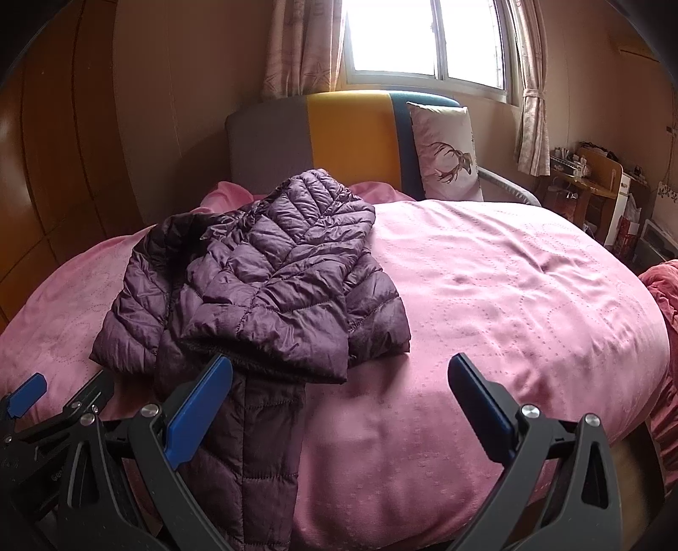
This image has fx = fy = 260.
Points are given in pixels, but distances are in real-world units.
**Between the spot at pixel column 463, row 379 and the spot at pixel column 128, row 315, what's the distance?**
0.320 m

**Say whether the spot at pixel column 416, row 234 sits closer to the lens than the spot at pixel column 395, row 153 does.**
yep

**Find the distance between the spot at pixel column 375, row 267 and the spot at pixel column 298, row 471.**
0.234 m

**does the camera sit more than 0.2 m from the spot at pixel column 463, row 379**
nope

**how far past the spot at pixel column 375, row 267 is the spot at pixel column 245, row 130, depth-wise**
0.666 m

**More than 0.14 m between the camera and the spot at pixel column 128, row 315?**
yep

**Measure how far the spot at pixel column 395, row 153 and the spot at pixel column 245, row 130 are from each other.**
0.684 m

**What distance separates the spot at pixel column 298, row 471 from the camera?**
0.159 m

